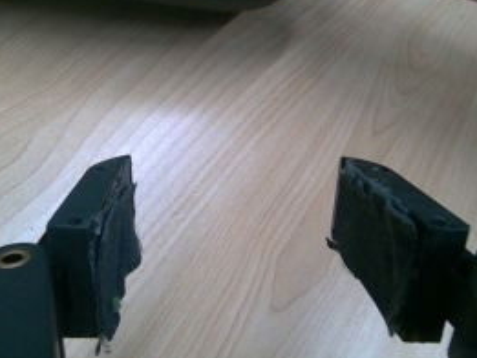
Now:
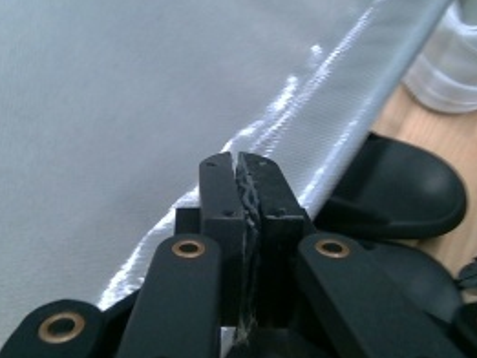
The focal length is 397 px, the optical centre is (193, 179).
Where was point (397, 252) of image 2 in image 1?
out of view
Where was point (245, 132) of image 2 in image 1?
out of view
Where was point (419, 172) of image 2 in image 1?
out of view
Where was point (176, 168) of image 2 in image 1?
out of view
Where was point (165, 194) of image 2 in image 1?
out of view
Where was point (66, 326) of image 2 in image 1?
on the gripper
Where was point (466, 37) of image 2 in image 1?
out of view
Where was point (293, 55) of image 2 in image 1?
out of view
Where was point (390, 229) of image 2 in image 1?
out of view
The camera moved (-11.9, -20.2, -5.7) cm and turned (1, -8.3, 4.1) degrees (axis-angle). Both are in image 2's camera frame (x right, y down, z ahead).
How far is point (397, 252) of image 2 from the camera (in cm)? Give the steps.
Match in image 1: out of view, so can't triangulate
Estimated depth ≈ 29.1 cm
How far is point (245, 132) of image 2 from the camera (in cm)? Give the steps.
Match in image 1: out of view, so can't triangulate
Estimated depth ≈ 17.3 cm
